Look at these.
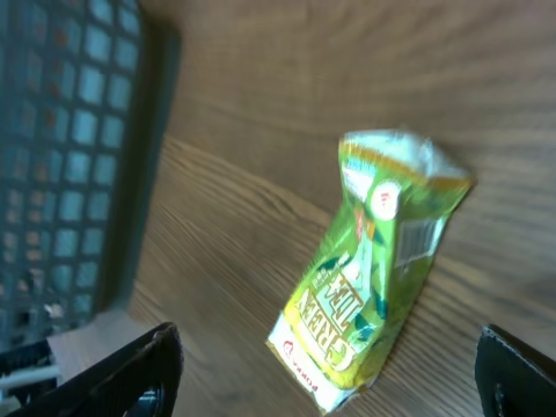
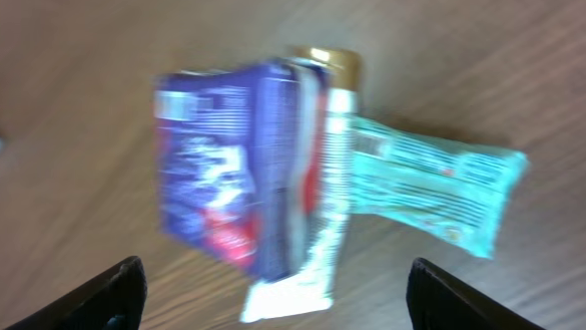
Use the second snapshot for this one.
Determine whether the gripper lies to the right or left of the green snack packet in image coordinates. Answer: left
